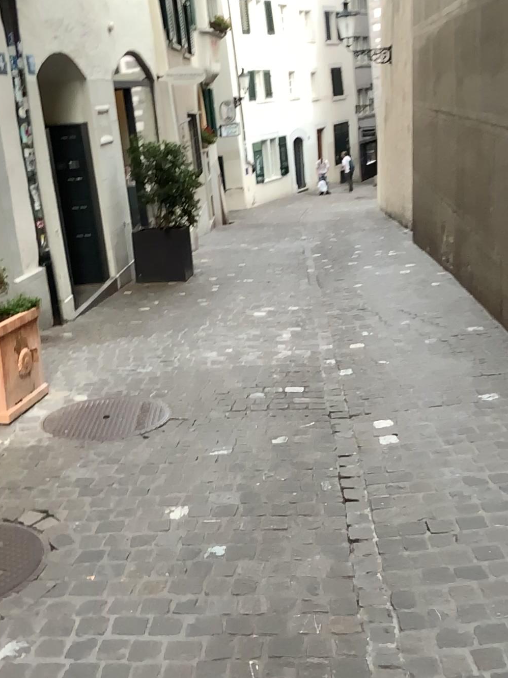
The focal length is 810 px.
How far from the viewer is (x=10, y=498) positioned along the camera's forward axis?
3.52 m

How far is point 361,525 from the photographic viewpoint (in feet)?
10.1

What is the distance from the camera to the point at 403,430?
3.97 metres

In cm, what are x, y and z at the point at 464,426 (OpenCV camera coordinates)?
(101, 42, 393)

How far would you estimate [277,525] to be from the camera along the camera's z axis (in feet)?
10.3

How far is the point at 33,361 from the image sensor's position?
492 centimetres

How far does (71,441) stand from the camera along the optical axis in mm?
4159

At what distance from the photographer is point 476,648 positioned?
232cm

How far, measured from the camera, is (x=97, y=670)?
234 cm

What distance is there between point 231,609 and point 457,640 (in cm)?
69

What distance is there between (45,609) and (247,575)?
2.22ft

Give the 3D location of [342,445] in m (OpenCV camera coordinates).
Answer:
(0.42, 0.50, 3.87)

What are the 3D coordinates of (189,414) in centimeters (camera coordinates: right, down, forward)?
(-35, 41, 444)

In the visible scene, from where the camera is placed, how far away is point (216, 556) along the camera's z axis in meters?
2.92
